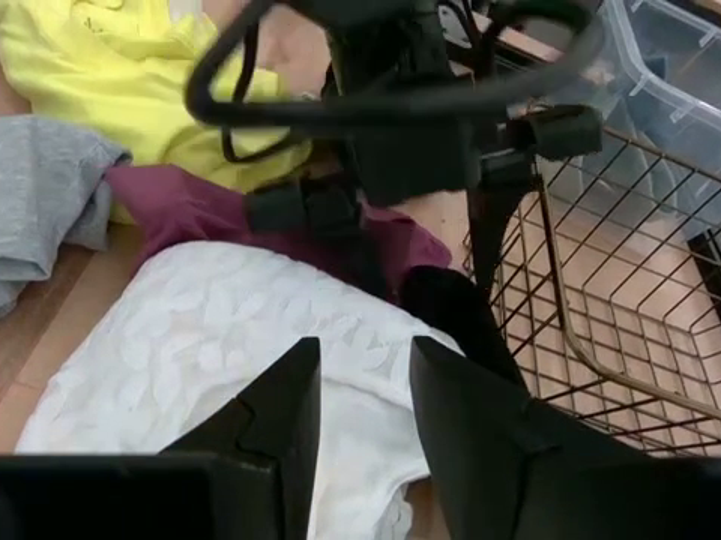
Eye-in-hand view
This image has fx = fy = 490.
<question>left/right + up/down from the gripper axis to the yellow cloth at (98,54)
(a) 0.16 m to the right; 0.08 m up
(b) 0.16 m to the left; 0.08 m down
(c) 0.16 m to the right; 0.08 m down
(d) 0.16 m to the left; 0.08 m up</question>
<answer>d</answer>
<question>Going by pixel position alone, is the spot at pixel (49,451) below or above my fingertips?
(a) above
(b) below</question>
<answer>b</answer>
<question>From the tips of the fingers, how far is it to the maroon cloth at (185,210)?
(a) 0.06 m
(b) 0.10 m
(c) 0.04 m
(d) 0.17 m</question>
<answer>d</answer>
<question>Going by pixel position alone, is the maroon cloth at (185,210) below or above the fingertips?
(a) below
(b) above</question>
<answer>b</answer>
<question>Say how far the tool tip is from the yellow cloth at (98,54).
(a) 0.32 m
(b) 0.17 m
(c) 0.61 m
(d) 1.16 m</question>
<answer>a</answer>
